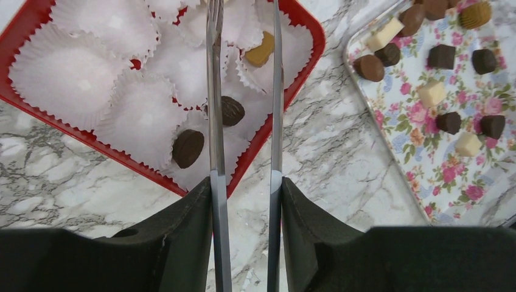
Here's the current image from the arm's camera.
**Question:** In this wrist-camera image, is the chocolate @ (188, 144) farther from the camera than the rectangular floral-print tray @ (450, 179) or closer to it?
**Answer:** closer

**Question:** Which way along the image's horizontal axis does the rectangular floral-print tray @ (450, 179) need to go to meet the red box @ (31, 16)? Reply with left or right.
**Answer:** left

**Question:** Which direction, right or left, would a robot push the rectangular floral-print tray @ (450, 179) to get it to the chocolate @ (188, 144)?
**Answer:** left

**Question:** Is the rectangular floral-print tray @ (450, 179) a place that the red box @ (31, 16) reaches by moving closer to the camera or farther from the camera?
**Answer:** farther

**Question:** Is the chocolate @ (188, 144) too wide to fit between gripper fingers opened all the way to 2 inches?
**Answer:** no

